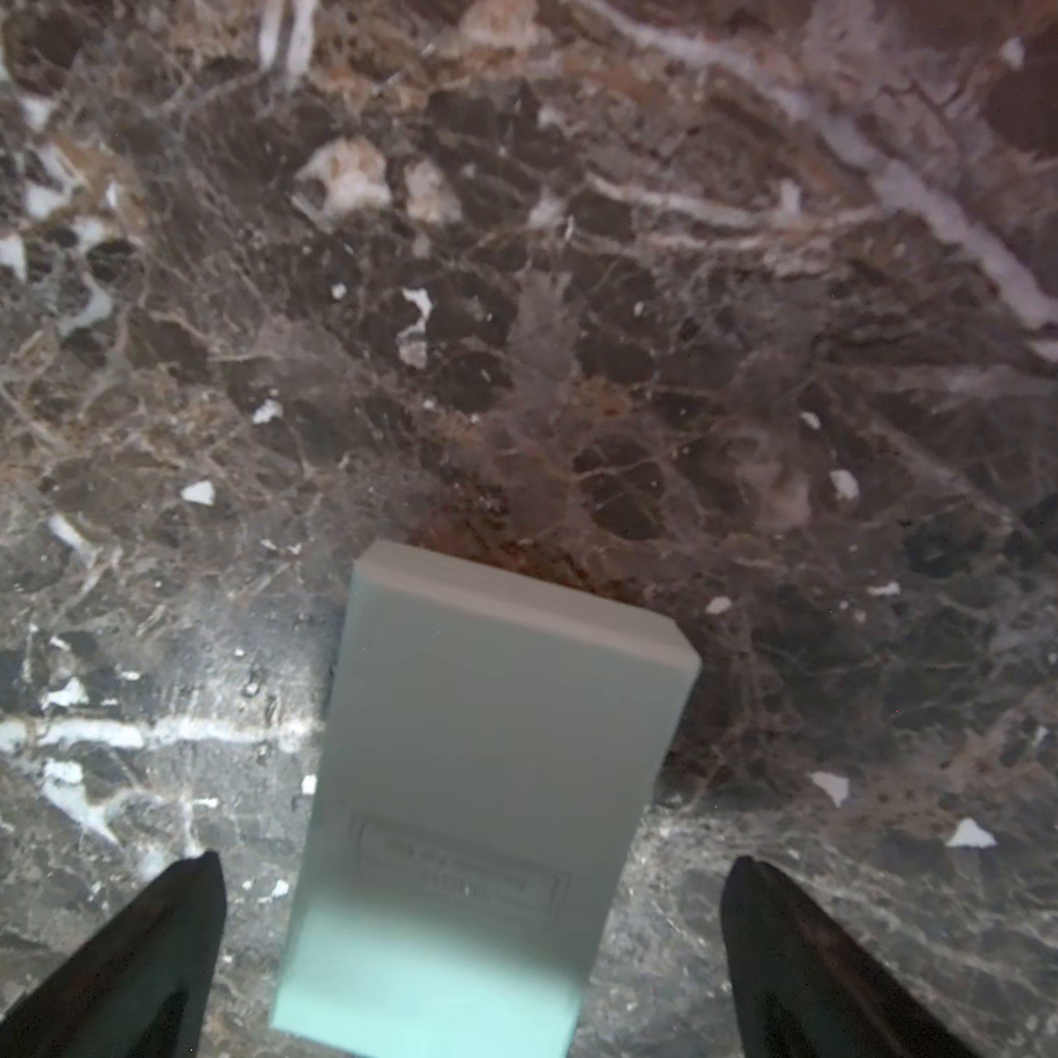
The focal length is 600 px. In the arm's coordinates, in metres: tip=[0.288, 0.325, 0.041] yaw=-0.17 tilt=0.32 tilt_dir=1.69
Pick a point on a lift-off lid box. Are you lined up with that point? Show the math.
Lift-off lid box: pixel (491, 750)
Spot straight below the gripper: (472, 883)
Gap right in the image ≈ 0.002 m
Gap up in the image ≈ 0.022 m
Image right, in the arm's axes = (cos(yaw), sin(yaw)) = (cos(-0.17), sin(-0.17)) = (0.986, -0.169)
Image up, in the arm's axes = (-sin(yaw), cos(yaw)) = (0.169, 0.986)
Move = gap right * image right + gap up * image up = 0.002 * (0.986, -0.169) + 0.022 * (0.169, 0.986) = (0.006, 0.021) m
Target = tip + move = (0.288, 0.325) + (0.006, 0.021) = (0.294, 0.346) m
Distance to move = sqrt(0.006^2 + 0.021^2) = 0.022 m
Lined up (within 0.02 m)? 0.022 >= 0.02, so no
